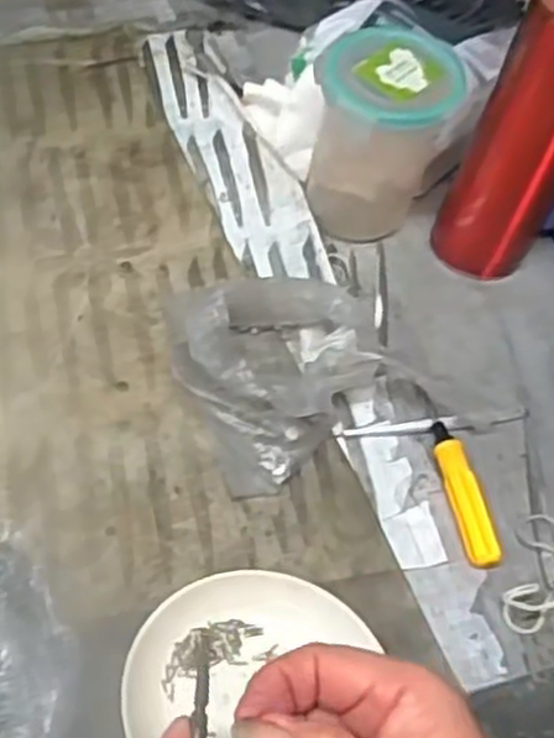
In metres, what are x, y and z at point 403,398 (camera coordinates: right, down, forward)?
(0.069, 0.019, 0.519)

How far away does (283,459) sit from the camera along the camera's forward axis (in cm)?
47.1

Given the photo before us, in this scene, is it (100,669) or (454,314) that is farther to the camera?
(454,314)

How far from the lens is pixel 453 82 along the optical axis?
0.528 m

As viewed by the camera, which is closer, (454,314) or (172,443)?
(172,443)

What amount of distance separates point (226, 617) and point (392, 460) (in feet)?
0.442

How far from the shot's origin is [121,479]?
45.4cm

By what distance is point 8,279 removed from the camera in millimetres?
525

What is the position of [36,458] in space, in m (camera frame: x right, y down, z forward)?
(-0.129, 0.048, 0.455)

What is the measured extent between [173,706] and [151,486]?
11.7 centimetres

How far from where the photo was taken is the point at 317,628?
1.351ft

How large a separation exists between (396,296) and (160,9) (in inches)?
12.47

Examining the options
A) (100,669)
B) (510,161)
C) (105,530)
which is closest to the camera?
(100,669)

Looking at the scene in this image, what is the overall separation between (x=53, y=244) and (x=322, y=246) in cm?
16.9

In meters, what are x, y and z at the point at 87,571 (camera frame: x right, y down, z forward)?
(-0.095, 0.101, 0.421)

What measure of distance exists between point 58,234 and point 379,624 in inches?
12.03

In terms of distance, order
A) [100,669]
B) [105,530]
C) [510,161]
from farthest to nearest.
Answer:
[510,161], [105,530], [100,669]

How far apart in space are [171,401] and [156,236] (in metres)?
0.128

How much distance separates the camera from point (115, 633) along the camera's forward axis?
405 mm

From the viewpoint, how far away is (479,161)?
0.547m

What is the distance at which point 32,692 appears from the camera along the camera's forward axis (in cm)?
34.6

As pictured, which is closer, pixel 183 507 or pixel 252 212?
pixel 183 507

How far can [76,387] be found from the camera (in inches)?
19.00
